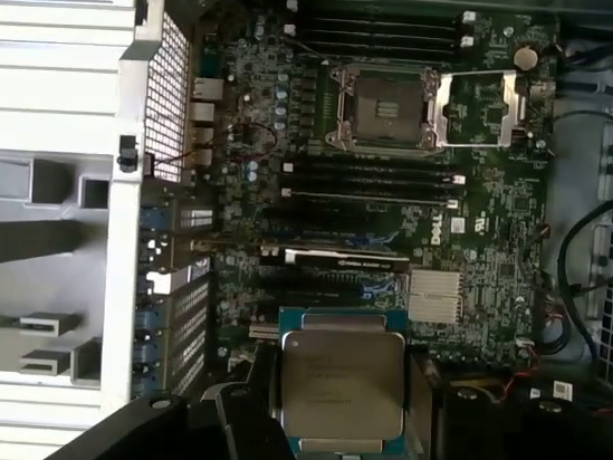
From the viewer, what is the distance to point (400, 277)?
38.5 centimetres

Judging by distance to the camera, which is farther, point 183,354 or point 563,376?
point 563,376

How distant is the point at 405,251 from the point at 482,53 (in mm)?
184

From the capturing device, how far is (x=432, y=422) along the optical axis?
0.124 metres

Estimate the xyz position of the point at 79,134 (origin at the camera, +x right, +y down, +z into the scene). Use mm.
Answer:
(-212, -89, 410)

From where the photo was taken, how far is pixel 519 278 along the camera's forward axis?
38.5 centimetres

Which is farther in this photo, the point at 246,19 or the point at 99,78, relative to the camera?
the point at 99,78

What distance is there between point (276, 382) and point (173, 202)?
0.540ft

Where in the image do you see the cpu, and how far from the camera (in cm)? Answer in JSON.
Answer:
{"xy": [341, 390], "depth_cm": 15.5}

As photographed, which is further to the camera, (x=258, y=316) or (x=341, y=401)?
(x=258, y=316)

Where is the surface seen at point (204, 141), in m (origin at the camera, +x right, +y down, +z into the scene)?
(-0.085, -0.074, 0.369)

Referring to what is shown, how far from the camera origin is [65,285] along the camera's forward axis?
41.0 cm

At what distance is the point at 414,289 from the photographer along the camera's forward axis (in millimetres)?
380

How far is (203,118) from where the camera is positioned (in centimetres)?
35.5

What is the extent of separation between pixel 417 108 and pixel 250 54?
5.95 inches

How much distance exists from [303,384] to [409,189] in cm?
25.9

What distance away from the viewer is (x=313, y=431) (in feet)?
0.512

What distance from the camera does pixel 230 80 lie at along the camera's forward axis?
0.370m
